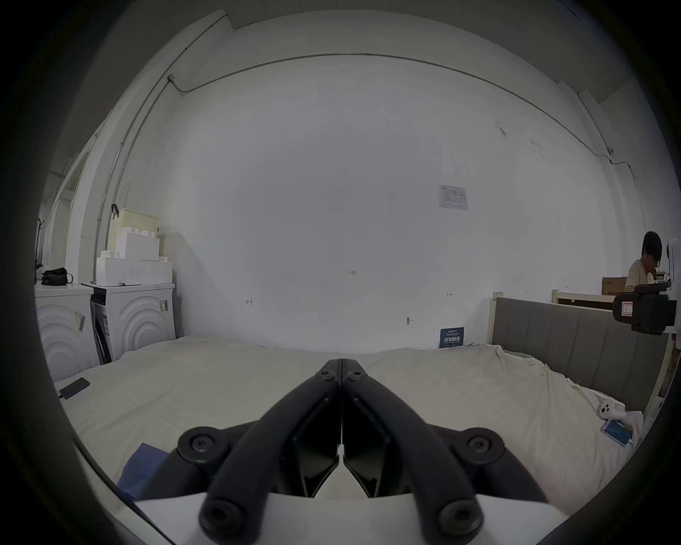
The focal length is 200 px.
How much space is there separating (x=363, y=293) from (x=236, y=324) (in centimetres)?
84.5

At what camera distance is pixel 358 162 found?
116.8 cm

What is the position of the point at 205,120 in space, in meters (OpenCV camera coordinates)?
(-1.271, -1.426, 1.227)

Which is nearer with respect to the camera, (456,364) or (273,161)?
(456,364)

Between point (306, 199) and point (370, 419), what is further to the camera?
point (306, 199)

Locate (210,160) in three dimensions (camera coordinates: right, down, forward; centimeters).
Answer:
(-103.7, -89.2, 121.4)

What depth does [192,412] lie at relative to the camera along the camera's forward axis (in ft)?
1.293

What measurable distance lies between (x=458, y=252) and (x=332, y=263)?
0.793m

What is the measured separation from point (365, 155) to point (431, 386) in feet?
4.348

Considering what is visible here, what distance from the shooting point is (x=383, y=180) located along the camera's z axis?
1.161m

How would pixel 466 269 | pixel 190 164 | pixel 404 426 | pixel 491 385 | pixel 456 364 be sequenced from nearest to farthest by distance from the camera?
pixel 404 426
pixel 491 385
pixel 456 364
pixel 466 269
pixel 190 164

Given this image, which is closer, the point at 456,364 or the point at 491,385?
the point at 491,385

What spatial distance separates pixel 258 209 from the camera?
46.78 inches

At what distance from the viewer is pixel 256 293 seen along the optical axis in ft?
3.858

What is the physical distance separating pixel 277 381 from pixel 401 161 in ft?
4.630

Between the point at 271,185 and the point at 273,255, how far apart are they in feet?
1.546

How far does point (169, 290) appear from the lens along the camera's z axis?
3.443 feet

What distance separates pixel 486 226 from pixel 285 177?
54.91 inches

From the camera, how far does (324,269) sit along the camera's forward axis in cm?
116.4

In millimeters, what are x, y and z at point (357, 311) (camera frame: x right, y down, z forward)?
(96, 221, 1149)

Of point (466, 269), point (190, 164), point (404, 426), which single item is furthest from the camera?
point (190, 164)

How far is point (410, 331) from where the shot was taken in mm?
1134

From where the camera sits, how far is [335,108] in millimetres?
1179
